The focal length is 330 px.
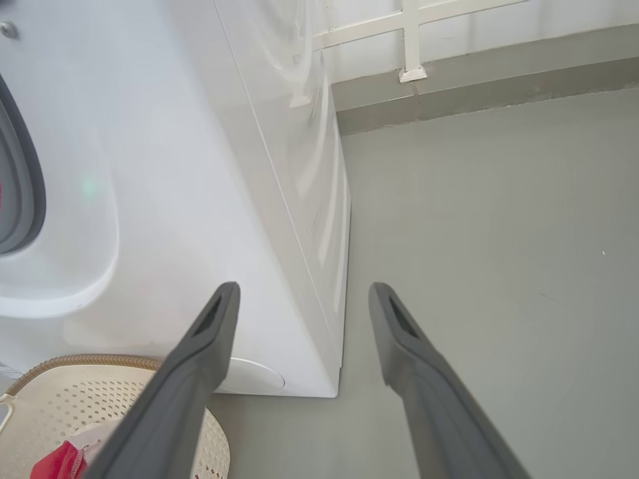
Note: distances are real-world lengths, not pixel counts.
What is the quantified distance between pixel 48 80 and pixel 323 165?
0.30 m

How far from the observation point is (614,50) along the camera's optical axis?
821 millimetres

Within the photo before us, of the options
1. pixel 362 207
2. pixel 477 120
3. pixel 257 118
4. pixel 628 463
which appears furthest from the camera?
pixel 477 120

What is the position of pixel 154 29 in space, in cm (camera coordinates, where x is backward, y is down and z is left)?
(-13.8, -8.9, 6.9)

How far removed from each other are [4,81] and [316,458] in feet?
1.40

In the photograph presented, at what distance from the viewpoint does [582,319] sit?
1.368 feet

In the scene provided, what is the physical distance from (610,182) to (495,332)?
375 mm

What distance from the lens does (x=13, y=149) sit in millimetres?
197

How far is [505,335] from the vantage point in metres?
0.42

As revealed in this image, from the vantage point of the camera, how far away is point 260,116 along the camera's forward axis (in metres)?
0.22

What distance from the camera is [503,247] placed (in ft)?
1.75

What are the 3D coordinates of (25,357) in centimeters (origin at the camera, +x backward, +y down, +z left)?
(-40.9, 16.5, 41.5)

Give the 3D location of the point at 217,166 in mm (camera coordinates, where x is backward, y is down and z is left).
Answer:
(-179, -40, 56)

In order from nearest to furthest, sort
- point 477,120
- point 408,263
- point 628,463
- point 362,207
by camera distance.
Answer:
1. point 628,463
2. point 408,263
3. point 362,207
4. point 477,120

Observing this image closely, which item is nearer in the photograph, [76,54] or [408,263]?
[76,54]

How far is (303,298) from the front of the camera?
27.7cm

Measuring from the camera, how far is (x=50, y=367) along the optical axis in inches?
14.42

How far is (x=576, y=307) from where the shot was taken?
43.1 cm

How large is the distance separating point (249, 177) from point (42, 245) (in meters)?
0.22

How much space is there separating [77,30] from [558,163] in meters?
0.76

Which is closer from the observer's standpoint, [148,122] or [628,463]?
[148,122]

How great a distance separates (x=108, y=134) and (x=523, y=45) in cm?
115.9

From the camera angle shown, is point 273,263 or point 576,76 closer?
point 273,263
